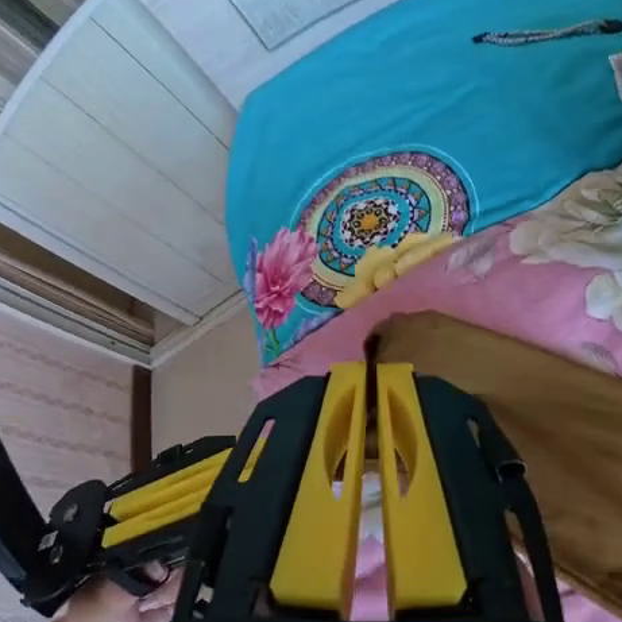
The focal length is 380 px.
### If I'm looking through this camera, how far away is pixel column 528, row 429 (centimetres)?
20.9 centimetres.

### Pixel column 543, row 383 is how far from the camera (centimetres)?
21.8 centimetres.

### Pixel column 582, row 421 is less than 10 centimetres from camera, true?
No.

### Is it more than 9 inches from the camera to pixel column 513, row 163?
Yes.

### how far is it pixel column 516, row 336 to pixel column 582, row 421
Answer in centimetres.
8.0 centimetres.

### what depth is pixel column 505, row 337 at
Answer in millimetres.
254 millimetres.

